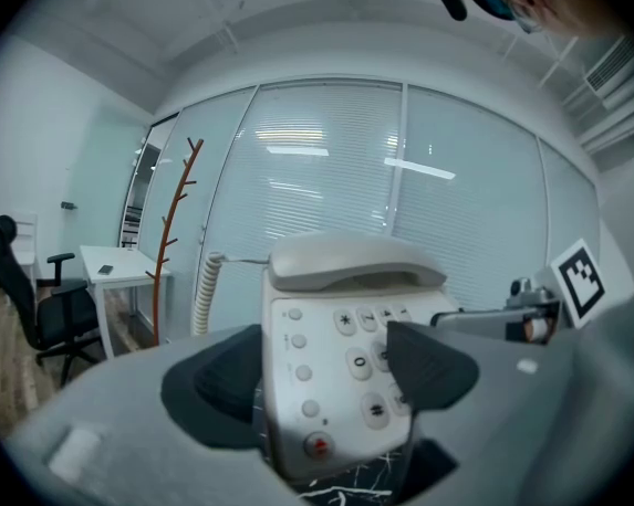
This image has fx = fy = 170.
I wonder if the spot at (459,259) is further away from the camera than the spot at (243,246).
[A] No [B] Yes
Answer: [A]
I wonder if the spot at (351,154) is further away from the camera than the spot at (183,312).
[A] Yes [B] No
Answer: [B]
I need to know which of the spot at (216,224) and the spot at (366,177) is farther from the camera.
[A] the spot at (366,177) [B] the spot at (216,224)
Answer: [B]
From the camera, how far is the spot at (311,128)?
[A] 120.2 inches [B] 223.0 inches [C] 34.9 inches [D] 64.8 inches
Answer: [C]
